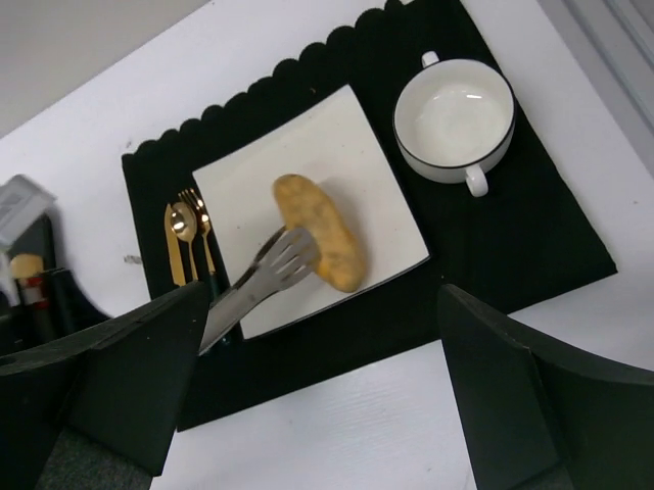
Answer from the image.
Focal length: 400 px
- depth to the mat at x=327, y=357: 399 millimeters
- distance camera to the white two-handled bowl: 396 millimeters
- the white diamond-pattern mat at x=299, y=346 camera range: white diamond-pattern mat not found
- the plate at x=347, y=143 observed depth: 425 millimeters
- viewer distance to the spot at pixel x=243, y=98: 496 millimeters
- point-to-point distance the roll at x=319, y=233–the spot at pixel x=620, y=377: 329 millimeters
